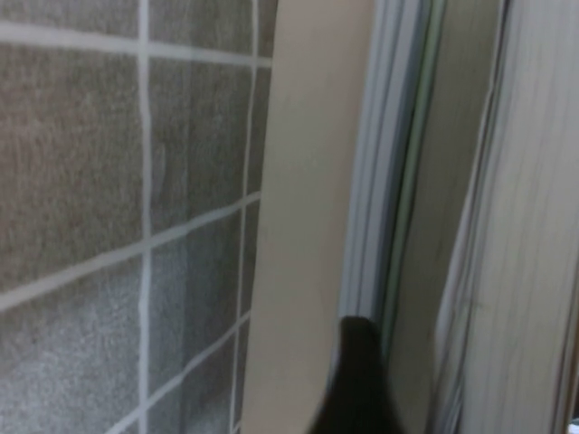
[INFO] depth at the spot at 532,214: 123 mm
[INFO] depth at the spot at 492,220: 124 mm
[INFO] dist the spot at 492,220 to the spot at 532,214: 9 mm
